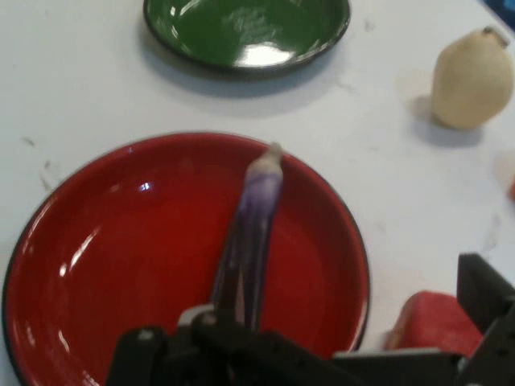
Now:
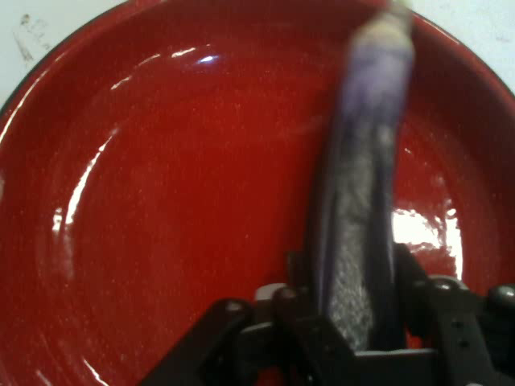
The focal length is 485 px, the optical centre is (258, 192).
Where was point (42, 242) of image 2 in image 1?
[50, 295]
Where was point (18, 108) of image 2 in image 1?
[40, 216]
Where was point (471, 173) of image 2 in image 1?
[320, 241]
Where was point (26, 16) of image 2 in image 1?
[48, 163]
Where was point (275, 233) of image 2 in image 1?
[195, 284]
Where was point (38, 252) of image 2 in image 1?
[47, 301]
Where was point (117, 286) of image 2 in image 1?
[94, 320]
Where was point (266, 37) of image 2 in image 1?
[195, 166]
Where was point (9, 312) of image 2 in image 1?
[29, 332]
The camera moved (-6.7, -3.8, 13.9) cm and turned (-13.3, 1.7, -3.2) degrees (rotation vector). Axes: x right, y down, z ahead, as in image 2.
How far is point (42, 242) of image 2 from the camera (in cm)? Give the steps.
Match in image 1: (50, 295)
Lens distortion: small
Without the rotation = (50, 295) rotated by (13.3, -1.7, 3.2) degrees = (35, 170)
Shift in y = 170 - 242 = -72 px
Pixels from centre = 170 - 192 = -22 px
Depth = (focal length * move down - pixels from centre * move ahead) / shift = (485 * (-3.8) - (-22) * 13.9) / (-72) = (-1843 - (-305.8)) / (-72) = -1537.2 / (-72) = 21.4 cm
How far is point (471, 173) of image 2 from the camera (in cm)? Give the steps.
Match in image 1: (320, 241)
Lens distortion: small
Without the rotation = (320, 241) rotated by (13.3, -1.7, 3.2) degrees = (306, 131)
Shift in x = 306 - 471 = -165 px
Pixels from centre = 306 - 258 = 48 px
Depth = (focal length * move right - pixels from centre * move ahead) / shift = (485 * (-6.7) - 48 * 13.9) / (-165) = (-3249.5 - 667.2) / (-165) = -3916.7 / (-165) = 23.7 cm
